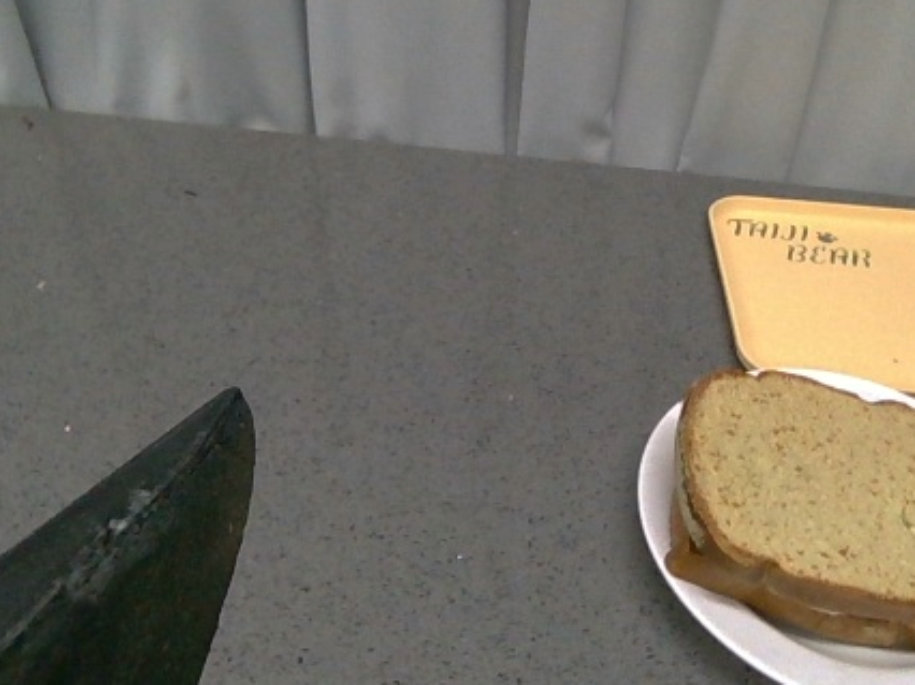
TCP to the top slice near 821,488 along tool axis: 197 mm.
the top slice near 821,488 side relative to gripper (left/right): Right.
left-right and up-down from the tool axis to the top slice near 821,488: 120 mm to the right and 207 mm down.
